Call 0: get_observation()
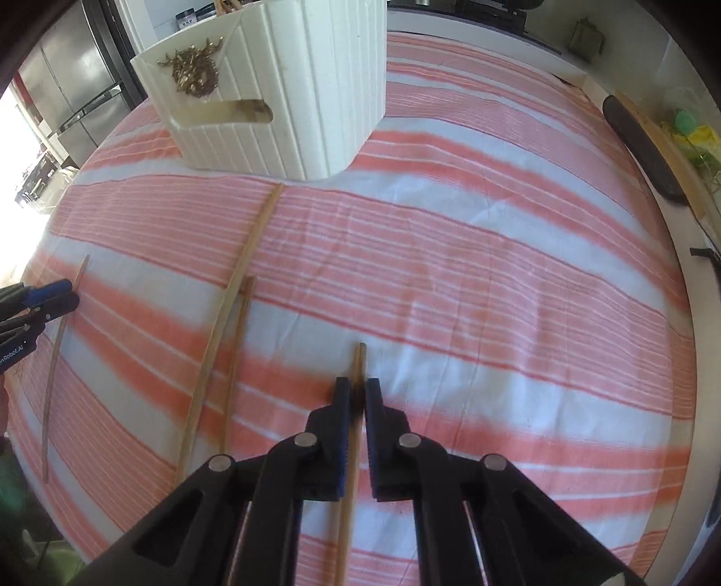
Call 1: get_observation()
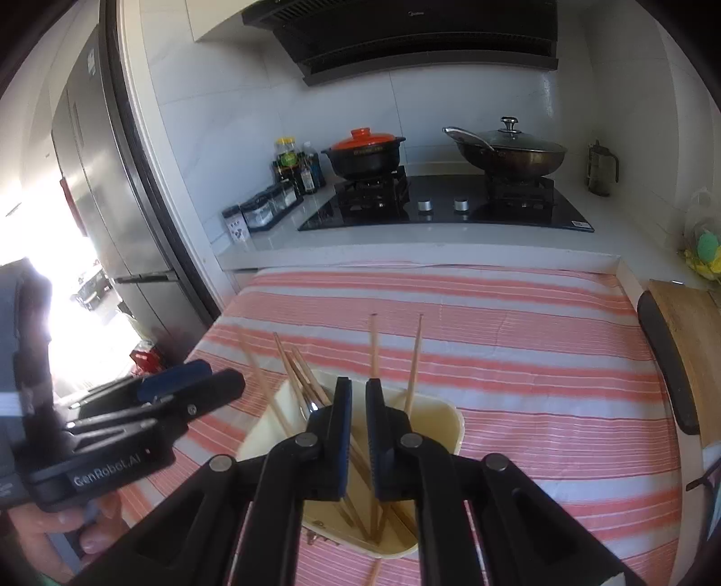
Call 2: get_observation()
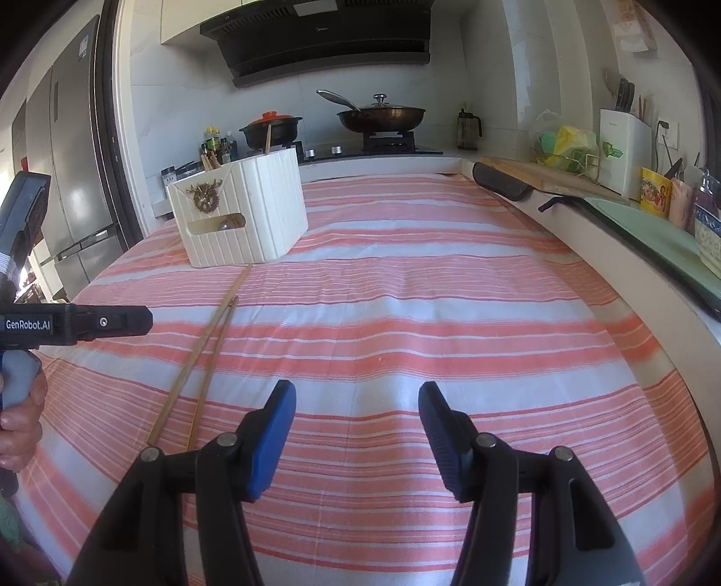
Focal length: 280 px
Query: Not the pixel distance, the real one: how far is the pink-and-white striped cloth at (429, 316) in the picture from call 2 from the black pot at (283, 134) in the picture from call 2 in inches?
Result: 38.8
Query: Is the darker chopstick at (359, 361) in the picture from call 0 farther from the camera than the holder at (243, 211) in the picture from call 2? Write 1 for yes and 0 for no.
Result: 0
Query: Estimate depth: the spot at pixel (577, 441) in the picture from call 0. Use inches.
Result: 4.2
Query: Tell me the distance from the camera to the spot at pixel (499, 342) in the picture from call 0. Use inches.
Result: 5.0
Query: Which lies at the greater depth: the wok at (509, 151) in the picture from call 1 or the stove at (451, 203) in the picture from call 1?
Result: stove
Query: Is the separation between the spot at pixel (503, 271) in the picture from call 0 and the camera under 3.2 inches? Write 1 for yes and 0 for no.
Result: 0
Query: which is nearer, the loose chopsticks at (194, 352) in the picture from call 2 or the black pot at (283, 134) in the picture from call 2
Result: loose chopsticks
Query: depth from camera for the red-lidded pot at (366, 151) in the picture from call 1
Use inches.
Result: 25.5
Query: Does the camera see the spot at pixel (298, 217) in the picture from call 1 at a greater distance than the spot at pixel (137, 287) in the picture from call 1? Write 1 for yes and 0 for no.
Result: 0
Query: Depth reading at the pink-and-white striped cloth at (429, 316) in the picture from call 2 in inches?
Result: 8.2
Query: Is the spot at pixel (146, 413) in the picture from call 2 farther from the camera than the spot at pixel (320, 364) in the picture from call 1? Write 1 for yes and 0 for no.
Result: 0
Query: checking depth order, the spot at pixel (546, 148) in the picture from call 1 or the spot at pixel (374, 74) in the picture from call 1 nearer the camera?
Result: spot at pixel (546, 148) in the picture from call 1
